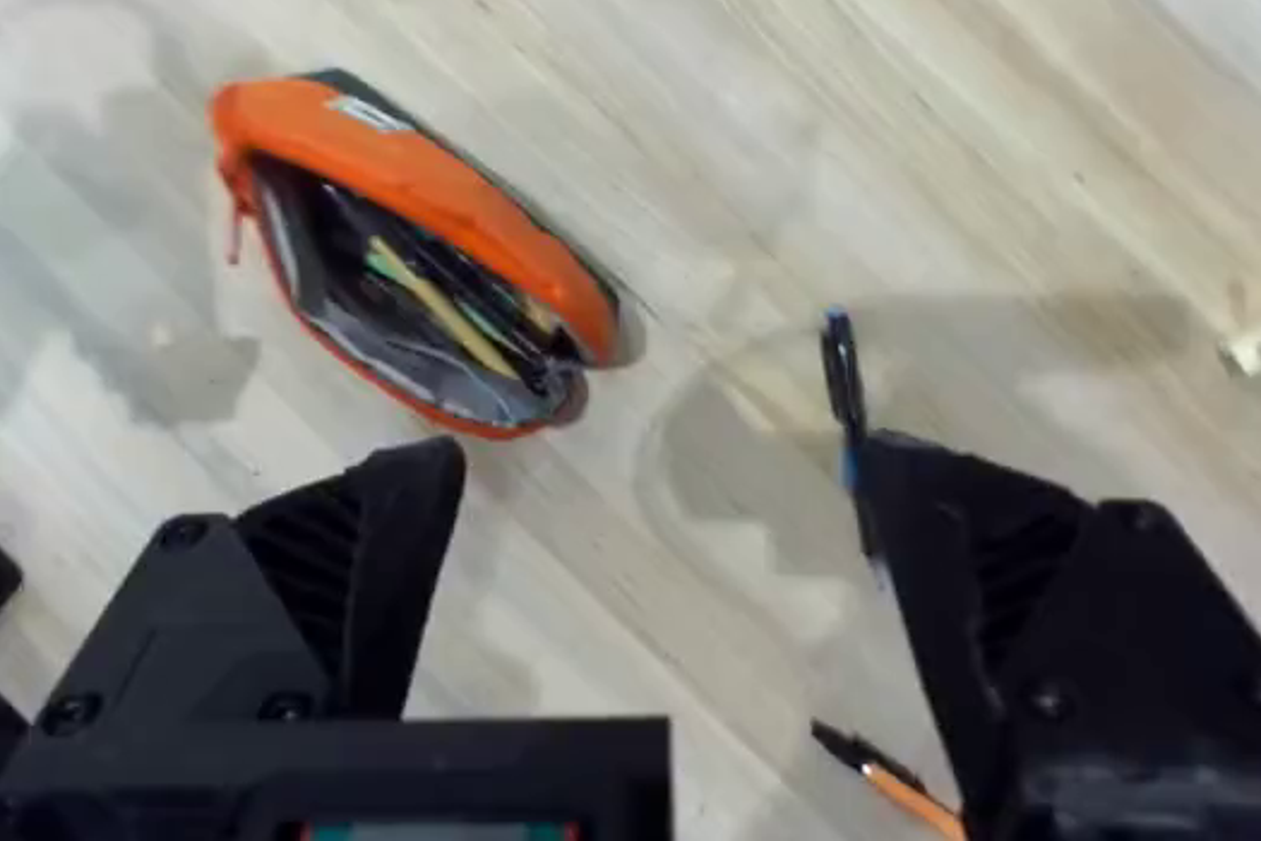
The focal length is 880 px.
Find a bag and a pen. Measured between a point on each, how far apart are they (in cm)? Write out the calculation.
Bag: pixel (450, 301), depth ≈ 44.1 cm
Pen: pixel (889, 777), depth ≈ 45.9 cm
Difference across the image ≈ 33.4 cm
Depth difference = 45.9 - 44.1 = 1.8 cm
Total distance = √(difference across the image² + depth difference²) = √(33.4² + 1.8²) = 33.4 cm
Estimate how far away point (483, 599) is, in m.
0.493
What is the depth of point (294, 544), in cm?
14.9
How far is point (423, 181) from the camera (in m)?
0.389
